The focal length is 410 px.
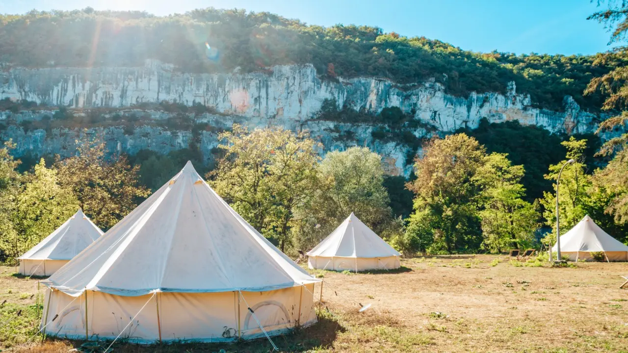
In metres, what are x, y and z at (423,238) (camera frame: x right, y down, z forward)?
(8.85, 5.03, 33.47)

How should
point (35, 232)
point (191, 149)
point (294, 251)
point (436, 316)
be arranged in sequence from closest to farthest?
1. point (436, 316)
2. point (35, 232)
3. point (294, 251)
4. point (191, 149)

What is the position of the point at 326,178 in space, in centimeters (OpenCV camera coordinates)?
(88, 13, 3027)

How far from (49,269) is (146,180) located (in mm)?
35854

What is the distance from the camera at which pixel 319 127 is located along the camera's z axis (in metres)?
74.1

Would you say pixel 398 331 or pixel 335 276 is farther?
pixel 335 276

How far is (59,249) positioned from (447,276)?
15.9m

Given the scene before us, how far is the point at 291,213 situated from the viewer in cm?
3102

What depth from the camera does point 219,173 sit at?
25.6m

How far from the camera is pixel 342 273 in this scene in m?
17.6

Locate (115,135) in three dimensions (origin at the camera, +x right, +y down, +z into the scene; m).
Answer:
(-31.28, -6.46, 65.06)

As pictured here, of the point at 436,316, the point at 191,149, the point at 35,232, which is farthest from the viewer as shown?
the point at 191,149

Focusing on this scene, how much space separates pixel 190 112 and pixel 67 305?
235ft

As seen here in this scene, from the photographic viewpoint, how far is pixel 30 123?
213 feet

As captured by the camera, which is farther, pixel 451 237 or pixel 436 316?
pixel 451 237

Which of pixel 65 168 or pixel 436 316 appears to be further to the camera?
pixel 65 168

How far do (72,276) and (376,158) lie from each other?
32.4m

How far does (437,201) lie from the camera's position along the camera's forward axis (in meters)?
34.1

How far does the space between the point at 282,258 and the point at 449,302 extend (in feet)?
16.4

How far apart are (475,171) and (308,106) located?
48081mm

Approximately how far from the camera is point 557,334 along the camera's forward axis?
7.23 m

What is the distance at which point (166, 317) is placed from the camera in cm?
660

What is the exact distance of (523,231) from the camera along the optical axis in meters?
34.7
